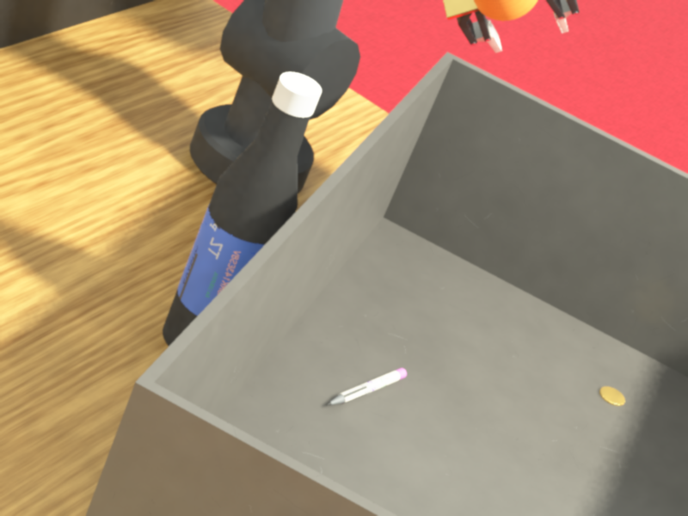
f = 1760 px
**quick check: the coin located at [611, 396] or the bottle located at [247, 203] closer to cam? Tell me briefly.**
The bottle, I think.

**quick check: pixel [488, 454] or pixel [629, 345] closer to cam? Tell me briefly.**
Pixel [488, 454], I think.

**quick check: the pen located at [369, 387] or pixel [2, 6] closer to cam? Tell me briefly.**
The pen located at [369, 387], I think.

